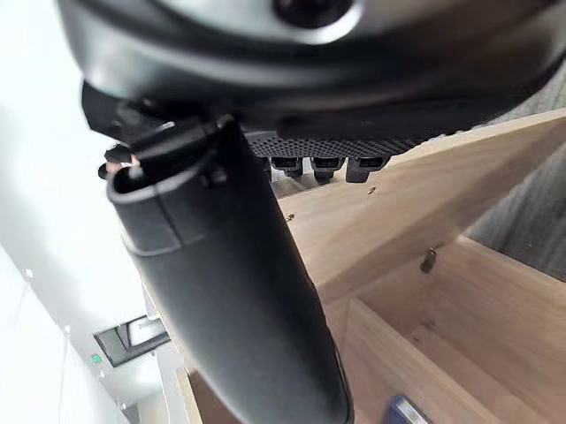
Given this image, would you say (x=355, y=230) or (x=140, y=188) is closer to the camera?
(x=140, y=188)

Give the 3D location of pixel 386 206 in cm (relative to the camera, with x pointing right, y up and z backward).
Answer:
(9.9, 0.8, -26.9)

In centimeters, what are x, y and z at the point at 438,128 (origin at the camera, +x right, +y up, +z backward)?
(3.5, 2.0, -6.3)

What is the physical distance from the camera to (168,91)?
4.7 centimetres

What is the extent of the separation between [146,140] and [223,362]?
49mm

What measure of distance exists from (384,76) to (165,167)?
44mm

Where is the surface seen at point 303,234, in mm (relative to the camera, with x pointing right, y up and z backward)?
(13, -18, -236)

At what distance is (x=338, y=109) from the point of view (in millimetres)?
54

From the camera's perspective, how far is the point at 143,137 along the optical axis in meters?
0.05

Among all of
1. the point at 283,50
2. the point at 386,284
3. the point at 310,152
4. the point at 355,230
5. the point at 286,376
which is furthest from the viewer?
the point at 386,284

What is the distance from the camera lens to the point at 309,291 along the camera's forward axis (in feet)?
0.24

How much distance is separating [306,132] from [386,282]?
22.46 inches

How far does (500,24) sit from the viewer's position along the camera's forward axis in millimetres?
43

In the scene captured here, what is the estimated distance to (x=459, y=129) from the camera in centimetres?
6.4

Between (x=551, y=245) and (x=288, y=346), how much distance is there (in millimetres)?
823

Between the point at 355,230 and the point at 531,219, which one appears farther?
the point at 531,219

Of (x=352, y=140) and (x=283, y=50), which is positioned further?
(x=352, y=140)

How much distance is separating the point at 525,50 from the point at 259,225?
6.0cm

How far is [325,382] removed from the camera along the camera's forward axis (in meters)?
0.07

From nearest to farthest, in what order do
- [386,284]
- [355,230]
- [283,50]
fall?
1. [283,50]
2. [355,230]
3. [386,284]

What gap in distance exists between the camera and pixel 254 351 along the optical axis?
0.06 meters

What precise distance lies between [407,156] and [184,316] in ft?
0.66

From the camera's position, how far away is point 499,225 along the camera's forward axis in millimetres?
697
